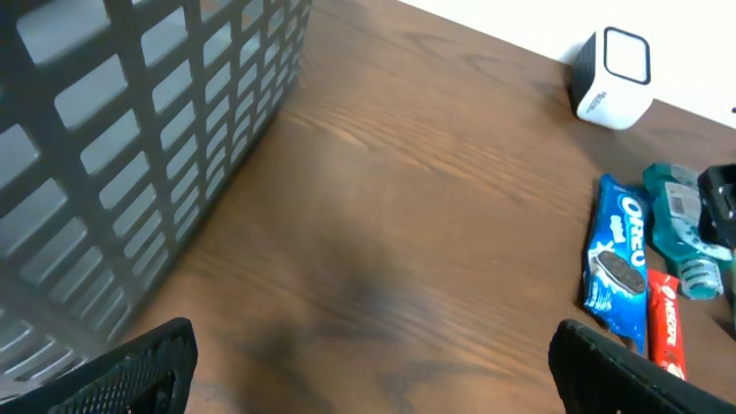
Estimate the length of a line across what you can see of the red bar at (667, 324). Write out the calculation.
Physical size ≈ 2.8 cm
Endpoints: (648, 326), (679, 323)
Apparent size = sqrt((679 - 648)^2 + (326 - 323)^2) = 31 px
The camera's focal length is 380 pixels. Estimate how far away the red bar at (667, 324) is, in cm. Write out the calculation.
Distance = focal length * physical size / apparent size = 380 * 2.8 / 31 = 34.3 cm
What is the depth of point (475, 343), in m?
0.30
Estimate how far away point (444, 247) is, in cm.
34.6
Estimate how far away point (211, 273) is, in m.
0.28
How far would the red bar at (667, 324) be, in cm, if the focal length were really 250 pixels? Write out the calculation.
Distance = focal length * physical size / apparent size = 250 * 2.8 / 31 = 22.6 cm
